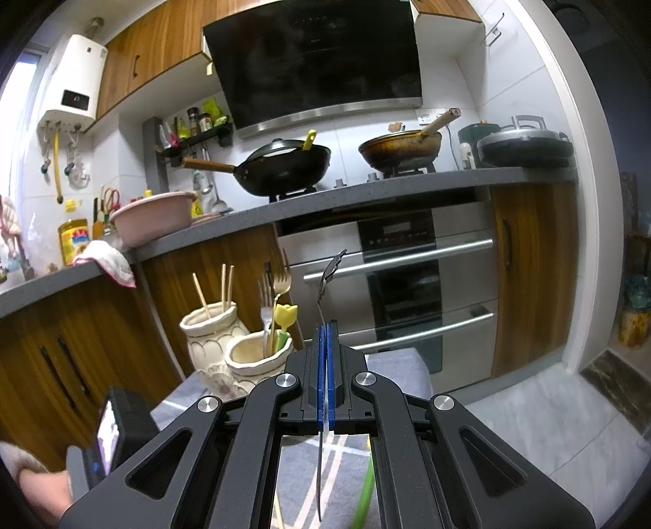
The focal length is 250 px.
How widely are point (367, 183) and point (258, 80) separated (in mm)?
796

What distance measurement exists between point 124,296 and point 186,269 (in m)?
0.223

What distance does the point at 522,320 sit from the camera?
0.627 meters

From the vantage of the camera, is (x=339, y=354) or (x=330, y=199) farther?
(x=330, y=199)

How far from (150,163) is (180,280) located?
0.877 m

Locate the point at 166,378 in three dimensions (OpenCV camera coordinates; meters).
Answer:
(-0.534, 0.365, 0.655)

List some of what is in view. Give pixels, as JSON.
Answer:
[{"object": "thin dark metal utensil", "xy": [330, 270]}]

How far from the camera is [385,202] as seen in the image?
63.5 cm

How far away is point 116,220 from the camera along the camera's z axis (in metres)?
0.542

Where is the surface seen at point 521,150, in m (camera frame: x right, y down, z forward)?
(0.544, -0.330, 0.483)

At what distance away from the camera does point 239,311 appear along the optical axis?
2.159 feet

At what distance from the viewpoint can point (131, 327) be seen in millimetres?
562

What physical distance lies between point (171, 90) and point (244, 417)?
1370 millimetres

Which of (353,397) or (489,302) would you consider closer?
(353,397)

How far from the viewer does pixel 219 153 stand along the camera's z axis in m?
1.094

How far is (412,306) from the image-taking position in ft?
2.080

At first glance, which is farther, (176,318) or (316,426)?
(176,318)

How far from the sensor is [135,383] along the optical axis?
0.511 meters
